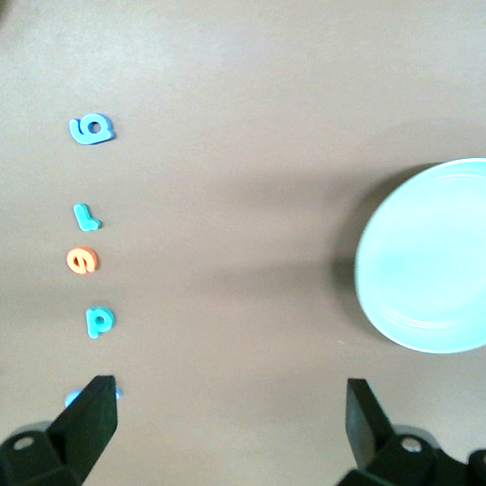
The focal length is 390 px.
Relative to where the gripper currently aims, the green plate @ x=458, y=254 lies 211 millimetres right and 23 millimetres up.
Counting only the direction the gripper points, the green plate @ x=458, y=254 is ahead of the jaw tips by 229 millimetres.
